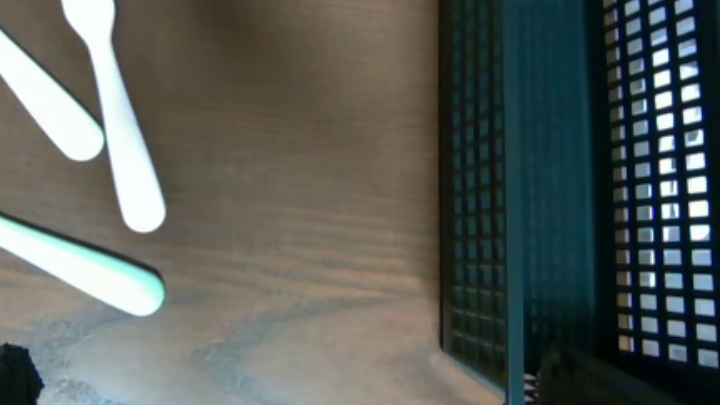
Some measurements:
Query: Is the fingertip distance to the dark basket located at (595, 237) shorter than 0.6m? Return a boolean.
Result: true
